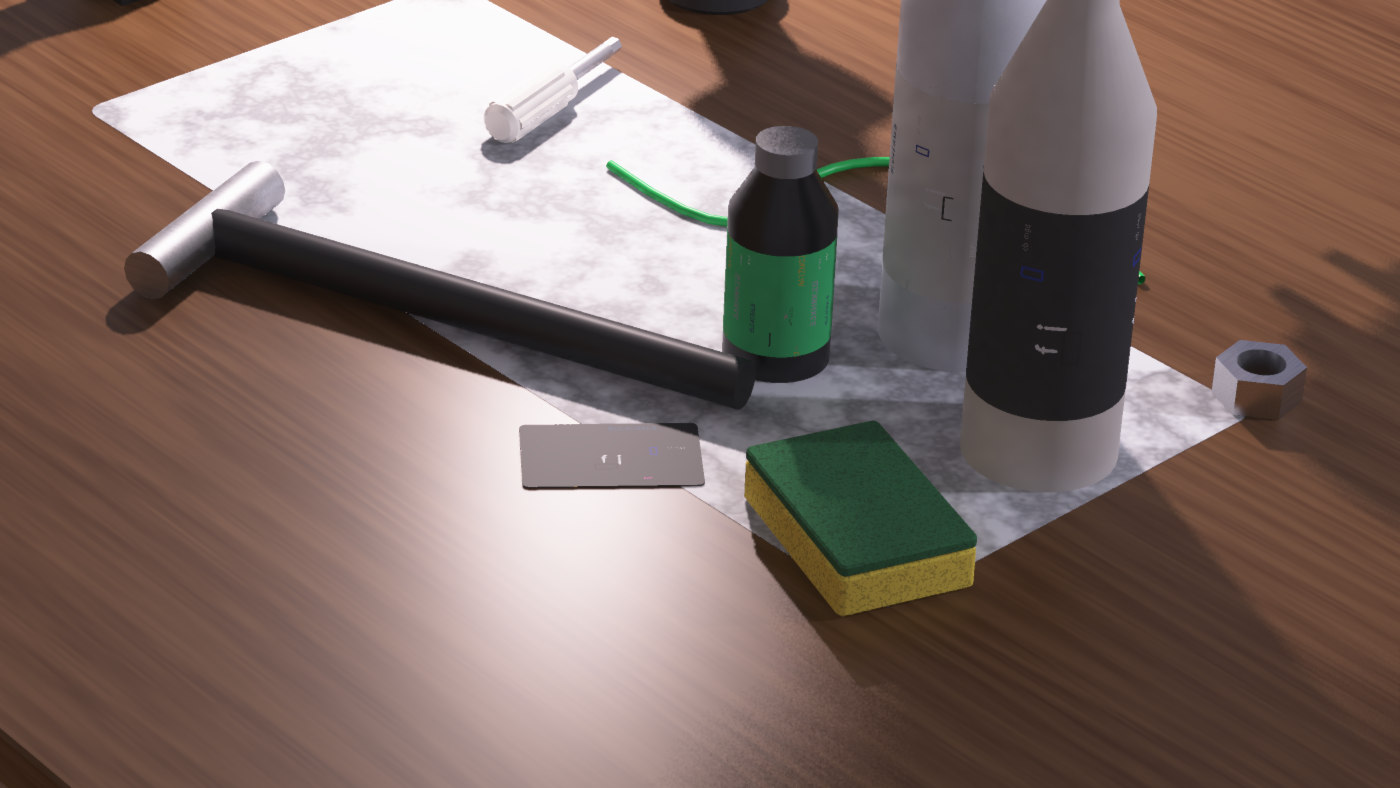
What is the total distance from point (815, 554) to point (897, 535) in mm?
38

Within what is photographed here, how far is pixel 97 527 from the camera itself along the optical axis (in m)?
1.647

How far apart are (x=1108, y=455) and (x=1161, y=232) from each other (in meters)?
0.244

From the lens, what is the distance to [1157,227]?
1919 mm

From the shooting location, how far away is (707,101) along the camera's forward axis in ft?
6.640

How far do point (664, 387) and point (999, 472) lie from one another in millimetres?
173

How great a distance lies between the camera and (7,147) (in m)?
1.951

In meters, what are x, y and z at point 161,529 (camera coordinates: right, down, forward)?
(-0.247, 0.062, 1.648)

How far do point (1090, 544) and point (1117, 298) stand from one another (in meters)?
0.114

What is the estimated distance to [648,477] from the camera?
5.564 ft

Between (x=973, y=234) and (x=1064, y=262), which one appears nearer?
(x=1064, y=262)

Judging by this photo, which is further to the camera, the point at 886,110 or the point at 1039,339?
the point at 886,110

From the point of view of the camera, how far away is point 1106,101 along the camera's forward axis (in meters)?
1.598

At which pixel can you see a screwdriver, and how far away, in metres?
(541,95), 1.979 metres

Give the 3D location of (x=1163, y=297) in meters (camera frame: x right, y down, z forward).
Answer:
(0.239, -0.050, 1.856)

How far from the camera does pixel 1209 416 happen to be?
5.774ft

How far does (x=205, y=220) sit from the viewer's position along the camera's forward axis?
1840 mm

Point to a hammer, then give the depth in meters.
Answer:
[421, 291], 1.796 meters
